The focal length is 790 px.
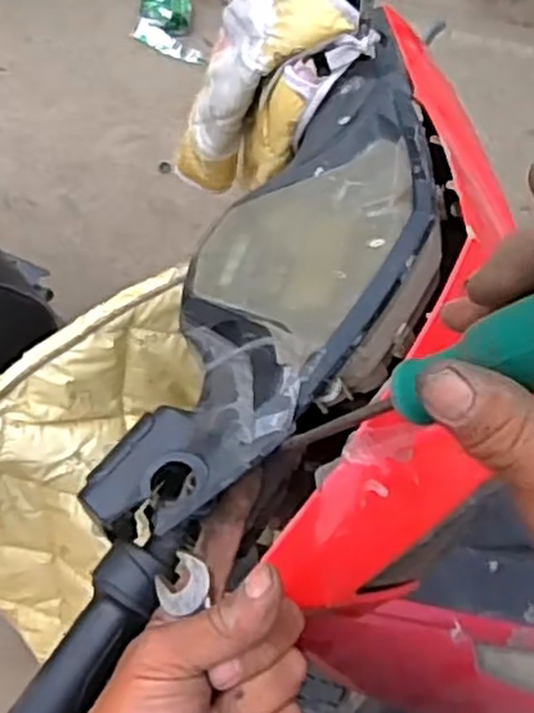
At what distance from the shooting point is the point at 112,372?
77.5cm

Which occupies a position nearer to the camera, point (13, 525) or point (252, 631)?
point (252, 631)

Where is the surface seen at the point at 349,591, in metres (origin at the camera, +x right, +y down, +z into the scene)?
(0.042, 0.118, 0.405)

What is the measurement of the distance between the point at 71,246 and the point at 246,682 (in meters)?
1.25

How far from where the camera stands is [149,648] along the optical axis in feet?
1.08

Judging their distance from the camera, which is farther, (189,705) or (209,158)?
(209,158)

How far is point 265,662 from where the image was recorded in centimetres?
33.8

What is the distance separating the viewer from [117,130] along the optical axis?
1.65 meters

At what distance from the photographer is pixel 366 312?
0.41 m

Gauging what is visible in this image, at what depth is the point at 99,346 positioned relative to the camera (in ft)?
2.44

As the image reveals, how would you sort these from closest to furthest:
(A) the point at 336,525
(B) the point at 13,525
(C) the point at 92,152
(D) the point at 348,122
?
(A) the point at 336,525, (D) the point at 348,122, (B) the point at 13,525, (C) the point at 92,152

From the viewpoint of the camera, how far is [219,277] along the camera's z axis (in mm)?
517

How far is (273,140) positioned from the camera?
23.34 inches

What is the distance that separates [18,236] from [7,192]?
83 millimetres

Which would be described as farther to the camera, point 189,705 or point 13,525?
point 13,525

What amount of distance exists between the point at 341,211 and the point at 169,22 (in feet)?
3.93

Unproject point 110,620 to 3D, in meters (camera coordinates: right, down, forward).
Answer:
(-0.078, 0.132, 0.405)

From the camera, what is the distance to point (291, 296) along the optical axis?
1.503ft

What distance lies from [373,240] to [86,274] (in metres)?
1.13

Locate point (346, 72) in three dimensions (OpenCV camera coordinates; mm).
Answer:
(56, -198, 539)

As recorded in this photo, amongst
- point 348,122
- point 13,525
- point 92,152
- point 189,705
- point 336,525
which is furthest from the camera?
point 92,152

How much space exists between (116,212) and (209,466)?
1152 mm

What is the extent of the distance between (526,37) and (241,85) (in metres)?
1.15
